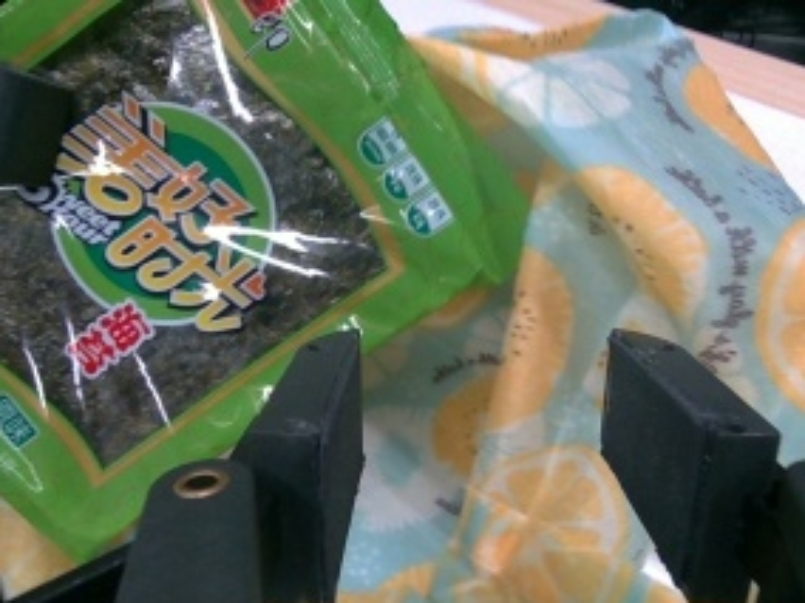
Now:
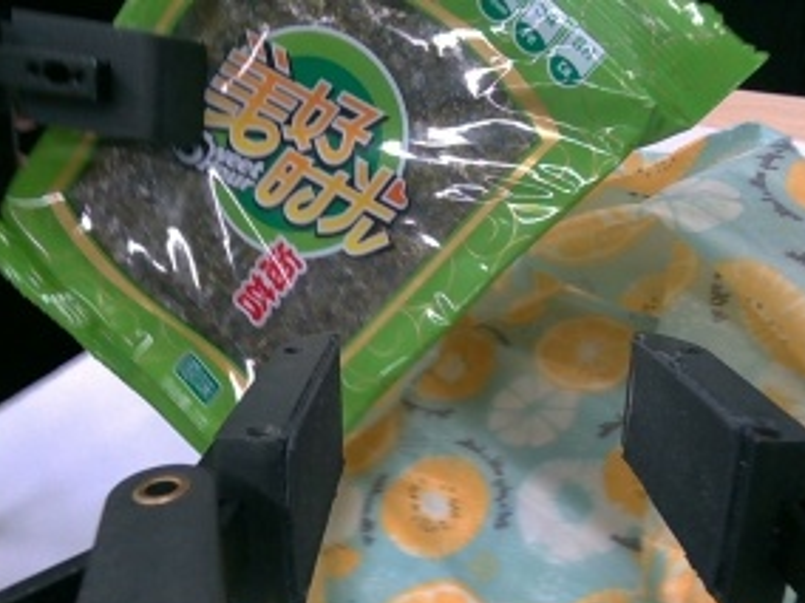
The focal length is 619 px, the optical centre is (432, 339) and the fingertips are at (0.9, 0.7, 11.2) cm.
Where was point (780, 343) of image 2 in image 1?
[649, 274]
